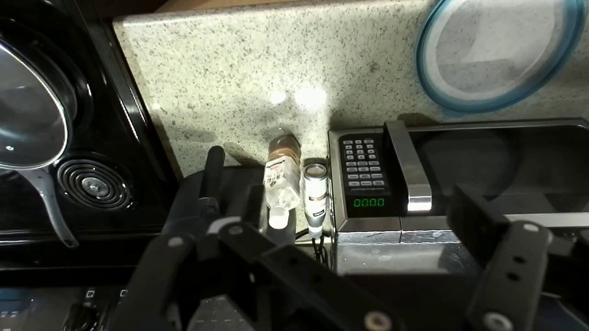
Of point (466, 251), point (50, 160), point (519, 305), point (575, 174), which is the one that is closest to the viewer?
point (519, 305)

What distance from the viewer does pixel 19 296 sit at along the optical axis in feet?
2.341

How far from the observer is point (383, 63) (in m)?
0.600

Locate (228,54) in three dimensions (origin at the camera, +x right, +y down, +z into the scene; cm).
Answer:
(-12.1, -19.8, 59.7)

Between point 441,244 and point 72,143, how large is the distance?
68.5 cm

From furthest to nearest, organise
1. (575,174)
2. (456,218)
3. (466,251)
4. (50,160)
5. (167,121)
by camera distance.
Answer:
(167,121) > (50,160) > (575,174) > (466,251) > (456,218)

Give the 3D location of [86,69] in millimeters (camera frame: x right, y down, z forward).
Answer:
(-352, -162, 566)

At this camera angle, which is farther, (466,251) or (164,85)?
(164,85)

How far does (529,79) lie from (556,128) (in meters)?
0.107

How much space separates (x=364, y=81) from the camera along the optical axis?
2.045 feet

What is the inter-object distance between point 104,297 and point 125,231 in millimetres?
174

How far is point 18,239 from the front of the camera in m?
0.836

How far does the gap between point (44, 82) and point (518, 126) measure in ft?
2.634

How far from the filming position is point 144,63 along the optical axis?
2.007 ft

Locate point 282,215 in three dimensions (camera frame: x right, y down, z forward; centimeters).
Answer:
(-2.4, 8.1, 55.5)

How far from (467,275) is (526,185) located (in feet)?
0.534

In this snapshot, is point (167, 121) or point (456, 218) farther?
point (167, 121)

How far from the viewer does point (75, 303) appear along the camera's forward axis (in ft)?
2.223

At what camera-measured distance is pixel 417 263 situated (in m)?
0.507

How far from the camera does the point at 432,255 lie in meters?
0.495

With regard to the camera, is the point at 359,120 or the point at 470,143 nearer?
the point at 470,143

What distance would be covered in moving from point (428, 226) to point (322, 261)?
1.406 ft

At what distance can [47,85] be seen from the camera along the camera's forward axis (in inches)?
19.82
